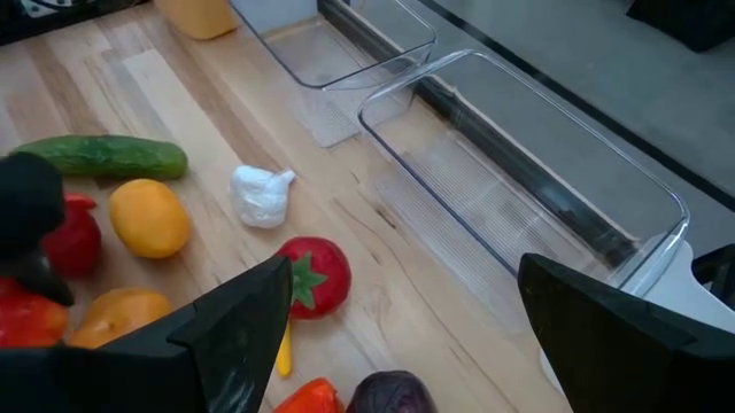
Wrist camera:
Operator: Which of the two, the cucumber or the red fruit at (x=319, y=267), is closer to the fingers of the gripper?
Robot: The red fruit.
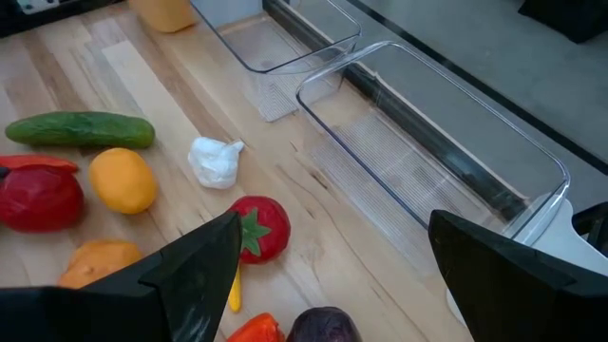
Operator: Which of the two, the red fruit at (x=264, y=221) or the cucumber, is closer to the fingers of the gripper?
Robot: The red fruit.
